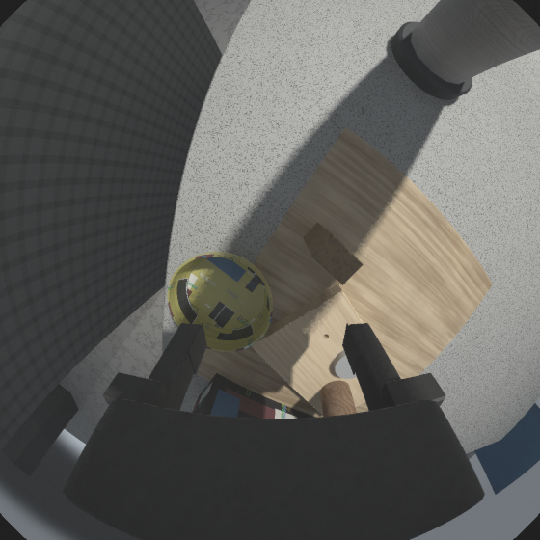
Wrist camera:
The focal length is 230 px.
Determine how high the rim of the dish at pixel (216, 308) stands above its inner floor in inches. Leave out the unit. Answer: 1.0
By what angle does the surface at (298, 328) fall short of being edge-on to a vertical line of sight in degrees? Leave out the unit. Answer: 90
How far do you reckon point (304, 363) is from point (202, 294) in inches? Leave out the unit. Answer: 4.6
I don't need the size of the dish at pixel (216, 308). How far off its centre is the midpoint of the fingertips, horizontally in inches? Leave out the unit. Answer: 1.9
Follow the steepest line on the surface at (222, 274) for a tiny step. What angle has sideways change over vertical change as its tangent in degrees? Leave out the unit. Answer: 90
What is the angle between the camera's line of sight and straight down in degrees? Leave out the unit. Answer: 19
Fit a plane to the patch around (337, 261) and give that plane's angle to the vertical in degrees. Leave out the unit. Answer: 90
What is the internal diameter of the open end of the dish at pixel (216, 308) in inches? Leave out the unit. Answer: 3.3
